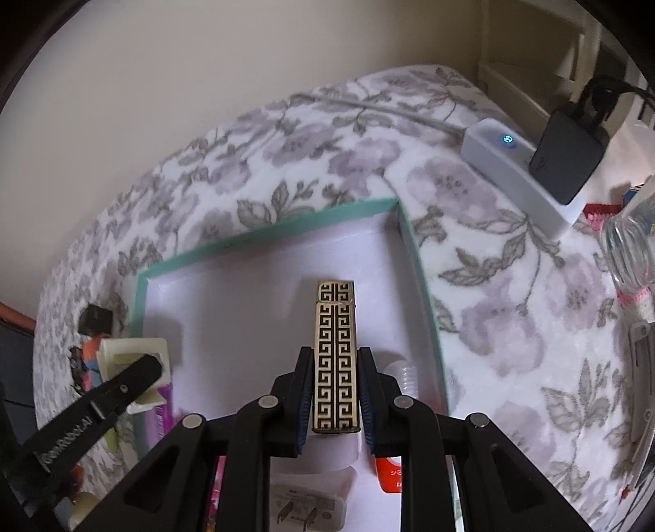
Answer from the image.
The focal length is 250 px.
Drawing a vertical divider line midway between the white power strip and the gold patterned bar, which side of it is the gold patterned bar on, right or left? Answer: Left
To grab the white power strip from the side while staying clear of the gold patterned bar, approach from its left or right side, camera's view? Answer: Right
